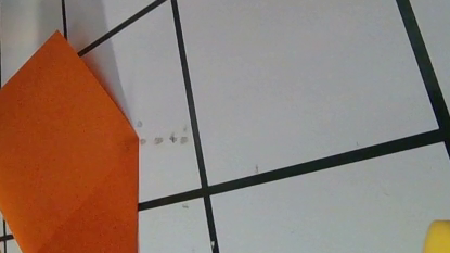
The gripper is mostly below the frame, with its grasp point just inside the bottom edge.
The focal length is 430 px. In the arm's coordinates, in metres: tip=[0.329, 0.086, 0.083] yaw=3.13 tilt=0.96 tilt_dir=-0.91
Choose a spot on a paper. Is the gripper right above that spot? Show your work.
Paper: at (64, 182)
Where the gripper would land: (350, 225)
Gap right in the picture ≈ -0.156 m
Gap up in the picture ≈ 0.019 m
Picture right, in the arm's axes = (cos(yaw), sin(yaw)) = (cos(3.13), sin(3.13)) = (-1.000, 0.012)
Picture up, in the arm's axes = (-sin(yaw), cos(yaw)) = (-0.012, -1.000)
Move = gap right × picture right + gap up × picture up = -0.156 × (-1.000, 0.012) + 0.019 × (-0.012, -1.000) = (0.156, -0.021) m
Target = tip + move = (0.329, 0.086) + (0.156, -0.021) = (0.485, 0.065) m
Distance to move = √(0.156² + (-0.021)²) = 0.157 m
Lined up (within 0.02 m)? 0.157 ≥ 0.02, so no
